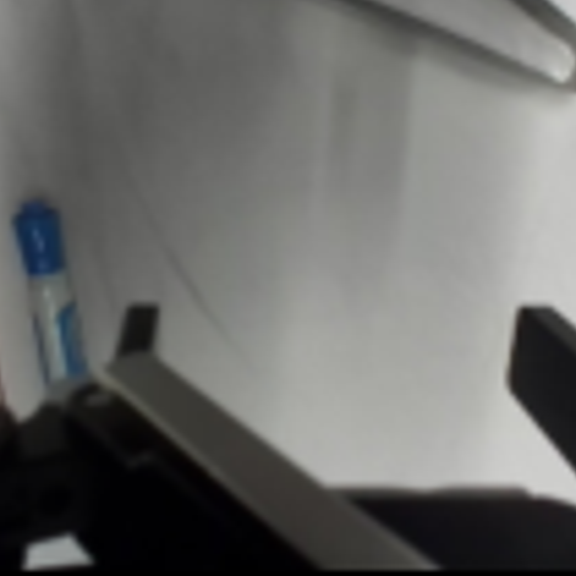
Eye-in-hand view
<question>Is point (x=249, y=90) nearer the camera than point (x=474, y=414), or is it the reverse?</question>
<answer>point (x=249, y=90)</answer>
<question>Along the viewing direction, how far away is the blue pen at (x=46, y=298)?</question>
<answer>27.5 centimetres</answer>
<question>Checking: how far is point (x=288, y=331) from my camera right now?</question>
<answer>31.3 centimetres</answer>
